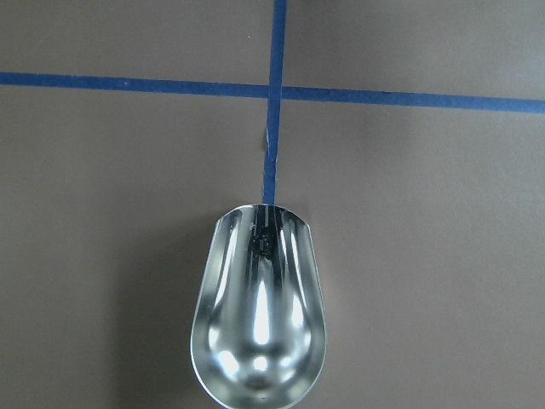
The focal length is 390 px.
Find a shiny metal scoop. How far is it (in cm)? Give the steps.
Location: (258, 334)
Edges: (197, 306), (322, 306)
Size in pixels = 322 - 197 = 125 px
Real size ~ 9.5 cm
Distance = focal length * real size / size in pixels = 390 * 9.5 / 125 = 29.6 cm
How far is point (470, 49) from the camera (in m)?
0.310
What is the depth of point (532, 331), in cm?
32.0
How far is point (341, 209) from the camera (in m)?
0.317
